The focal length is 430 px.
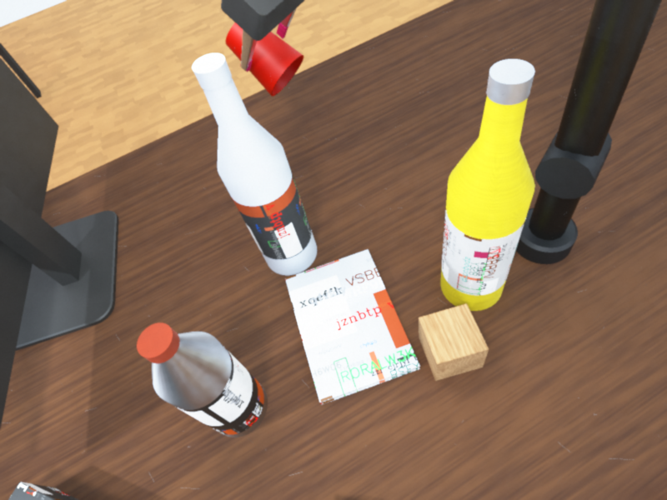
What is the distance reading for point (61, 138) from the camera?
243.0 cm

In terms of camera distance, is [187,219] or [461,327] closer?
[461,327]

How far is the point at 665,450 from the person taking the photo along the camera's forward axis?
0.411 meters

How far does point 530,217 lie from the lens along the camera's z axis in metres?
0.547

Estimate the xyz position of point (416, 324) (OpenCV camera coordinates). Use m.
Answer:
(0.102, 0.092, 0.526)

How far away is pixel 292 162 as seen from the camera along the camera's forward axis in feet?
2.398

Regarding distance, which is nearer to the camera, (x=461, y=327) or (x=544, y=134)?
(x=461, y=327)

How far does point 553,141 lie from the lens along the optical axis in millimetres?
445

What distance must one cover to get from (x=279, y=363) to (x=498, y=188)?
328 mm

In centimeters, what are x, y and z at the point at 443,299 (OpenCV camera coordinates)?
(14.0, 6.3, 53.9)

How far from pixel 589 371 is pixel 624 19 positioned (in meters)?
0.343

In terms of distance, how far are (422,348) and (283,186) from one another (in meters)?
0.250

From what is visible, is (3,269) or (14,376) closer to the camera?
(3,269)

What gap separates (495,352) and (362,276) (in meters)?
0.186

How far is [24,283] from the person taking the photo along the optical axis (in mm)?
569

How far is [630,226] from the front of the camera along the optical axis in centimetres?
55.5

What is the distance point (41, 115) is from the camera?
0.741 meters
